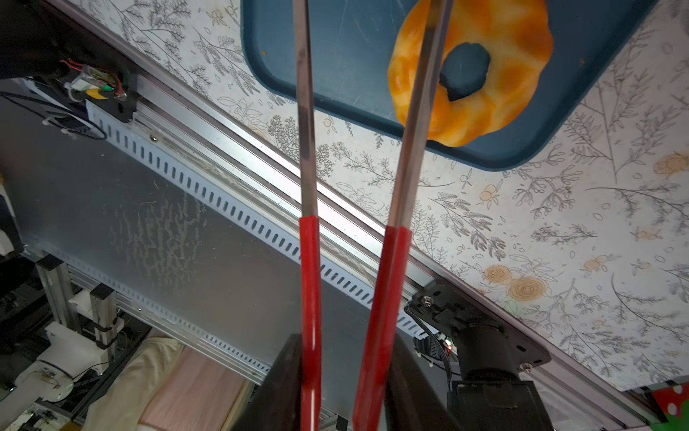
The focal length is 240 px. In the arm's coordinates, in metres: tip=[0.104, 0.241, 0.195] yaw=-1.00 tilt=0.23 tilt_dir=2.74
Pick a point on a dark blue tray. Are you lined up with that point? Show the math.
Dark blue tray: at (355, 27)
Where the gripper would land: (377, 156)
Error right in the picture ~ -0.026 m
Error up in the picture ~ 0.102 m
Picture right, in the arm's axes = (cos(yaw), sin(yaw)) = (cos(-1.00), sin(-1.00)) = (0.540, -0.841)
Picture up, in the arm's axes = (-sin(yaw), cos(yaw)) = (0.841, 0.540)
Move = error right * picture right + error up * picture up = -0.026 * (0.540, -0.841) + 0.102 * (0.841, 0.540) = (0.072, 0.077) m
New position = tip + move = (0.104, 0.241) + (0.072, 0.077) = (0.176, 0.318) m
Length of the move = sqrt(0.072**2 + 0.077**2) = 0.105 m
Lined up (within 0.02 m)? 0.105 >= 0.02, so no
